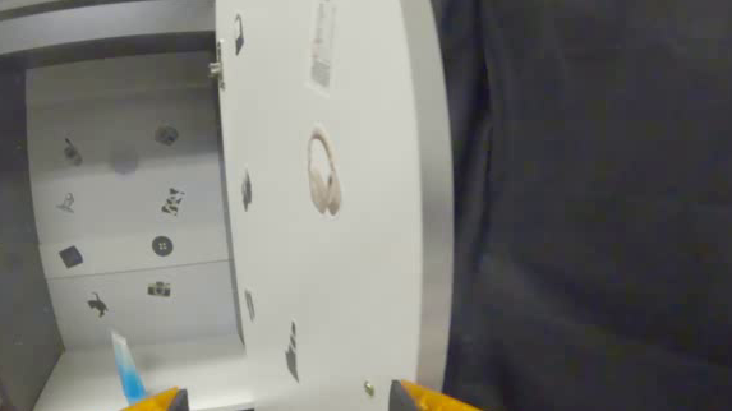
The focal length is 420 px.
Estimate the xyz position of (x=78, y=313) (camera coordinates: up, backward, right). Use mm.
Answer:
(-227, -614, -521)

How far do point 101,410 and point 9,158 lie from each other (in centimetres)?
48.0

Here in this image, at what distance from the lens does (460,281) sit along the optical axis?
108.5 centimetres

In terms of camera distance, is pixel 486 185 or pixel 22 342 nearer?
pixel 22 342

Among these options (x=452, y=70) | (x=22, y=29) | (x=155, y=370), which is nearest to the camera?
(x=22, y=29)

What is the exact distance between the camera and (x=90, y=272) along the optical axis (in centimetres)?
63.2

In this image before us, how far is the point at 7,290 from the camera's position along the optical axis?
0.416 meters

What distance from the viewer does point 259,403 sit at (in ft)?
1.543

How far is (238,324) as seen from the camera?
0.741 meters

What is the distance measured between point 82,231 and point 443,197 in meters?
0.723

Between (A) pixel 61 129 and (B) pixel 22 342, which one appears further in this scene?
(A) pixel 61 129

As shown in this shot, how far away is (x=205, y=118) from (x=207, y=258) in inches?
12.15

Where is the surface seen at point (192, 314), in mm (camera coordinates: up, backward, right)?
(-236, -711, -321)

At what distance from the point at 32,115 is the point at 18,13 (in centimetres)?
27.4

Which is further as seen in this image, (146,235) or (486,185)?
(486,185)

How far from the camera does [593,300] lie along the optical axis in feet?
2.665

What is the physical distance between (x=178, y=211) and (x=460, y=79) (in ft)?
2.570

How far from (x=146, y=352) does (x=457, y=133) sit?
2.970ft

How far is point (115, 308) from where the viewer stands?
2.126 ft

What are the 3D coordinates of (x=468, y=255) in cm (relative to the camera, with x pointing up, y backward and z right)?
(-14.8, -108.1, 27.4)

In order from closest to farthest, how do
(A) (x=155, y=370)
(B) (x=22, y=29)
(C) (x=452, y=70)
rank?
1. (B) (x=22, y=29)
2. (A) (x=155, y=370)
3. (C) (x=452, y=70)

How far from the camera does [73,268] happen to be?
61.8 centimetres

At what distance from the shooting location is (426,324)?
150 mm
